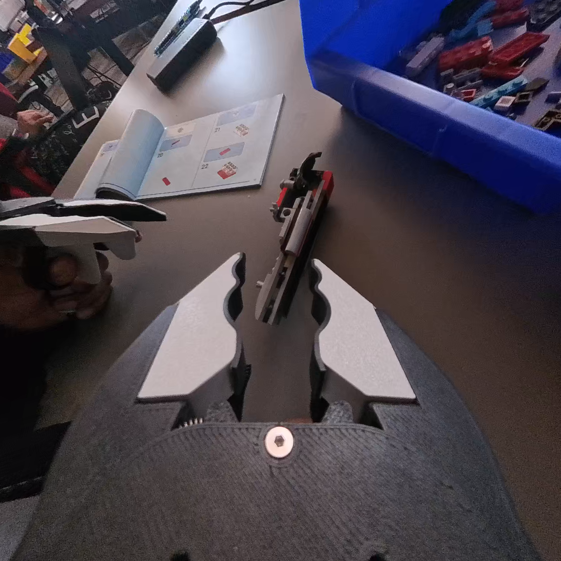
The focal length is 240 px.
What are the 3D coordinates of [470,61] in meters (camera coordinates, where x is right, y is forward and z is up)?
(0.144, 0.178, 0.166)

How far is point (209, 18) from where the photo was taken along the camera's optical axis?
40.4 centimetres

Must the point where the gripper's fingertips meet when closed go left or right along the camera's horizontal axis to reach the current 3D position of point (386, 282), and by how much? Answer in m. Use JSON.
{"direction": "right", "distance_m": 0.074}

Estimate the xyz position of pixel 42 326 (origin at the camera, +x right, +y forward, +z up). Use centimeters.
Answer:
(-24.6, 24.3, -4.8)

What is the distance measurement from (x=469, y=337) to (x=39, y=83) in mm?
2829

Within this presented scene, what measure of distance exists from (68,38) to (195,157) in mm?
1649

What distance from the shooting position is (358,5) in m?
0.182

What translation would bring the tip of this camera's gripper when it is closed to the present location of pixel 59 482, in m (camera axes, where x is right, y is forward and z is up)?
(-0.043, -0.106, -0.055)

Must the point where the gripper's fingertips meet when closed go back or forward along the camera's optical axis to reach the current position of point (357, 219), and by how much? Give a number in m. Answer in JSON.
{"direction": "forward", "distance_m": 0.031}

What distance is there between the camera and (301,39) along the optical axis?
29.4 centimetres

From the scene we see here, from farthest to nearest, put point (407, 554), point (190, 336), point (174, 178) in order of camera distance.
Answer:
point (174, 178)
point (190, 336)
point (407, 554)

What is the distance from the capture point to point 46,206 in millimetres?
213

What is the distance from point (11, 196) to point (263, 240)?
1.261 m

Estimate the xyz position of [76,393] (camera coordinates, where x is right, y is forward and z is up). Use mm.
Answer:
(-211, 243, -116)

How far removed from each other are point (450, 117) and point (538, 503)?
0.187 meters

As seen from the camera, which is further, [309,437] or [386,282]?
[386,282]

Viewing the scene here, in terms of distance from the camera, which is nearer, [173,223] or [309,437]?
[309,437]

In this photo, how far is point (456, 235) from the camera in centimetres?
15.3

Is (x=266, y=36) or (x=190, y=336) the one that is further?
(x=266, y=36)

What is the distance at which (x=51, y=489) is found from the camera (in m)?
0.046

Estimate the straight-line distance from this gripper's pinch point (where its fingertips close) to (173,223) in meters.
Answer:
0.178

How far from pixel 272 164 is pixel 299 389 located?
21.0 centimetres

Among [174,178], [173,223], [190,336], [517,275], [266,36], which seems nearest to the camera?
[190,336]

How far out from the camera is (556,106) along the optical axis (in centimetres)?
15.0

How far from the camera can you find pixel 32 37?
4.145 feet

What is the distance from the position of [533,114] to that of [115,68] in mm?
4563

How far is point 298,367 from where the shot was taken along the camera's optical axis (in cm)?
16.4
